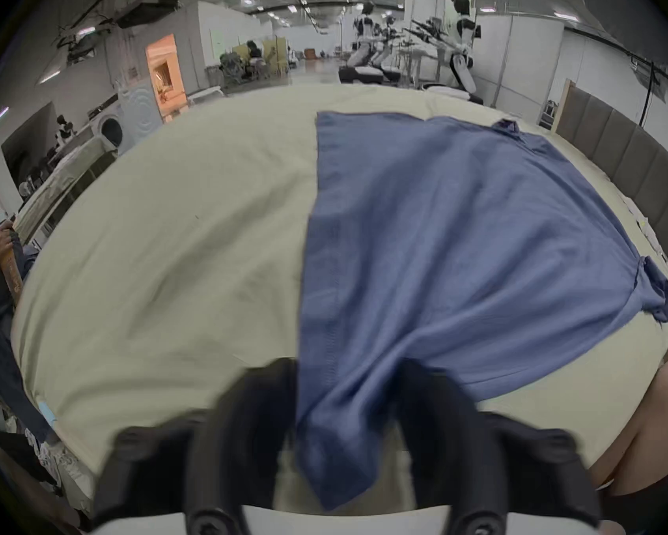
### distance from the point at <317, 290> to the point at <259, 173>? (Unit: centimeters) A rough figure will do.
~18 cm

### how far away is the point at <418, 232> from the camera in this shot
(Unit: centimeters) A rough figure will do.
~17 cm

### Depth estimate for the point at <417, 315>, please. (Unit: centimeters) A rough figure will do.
~13 cm

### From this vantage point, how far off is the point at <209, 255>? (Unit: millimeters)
~160 mm

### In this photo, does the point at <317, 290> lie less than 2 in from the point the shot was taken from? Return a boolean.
false

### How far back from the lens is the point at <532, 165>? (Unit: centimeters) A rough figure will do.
~29 cm

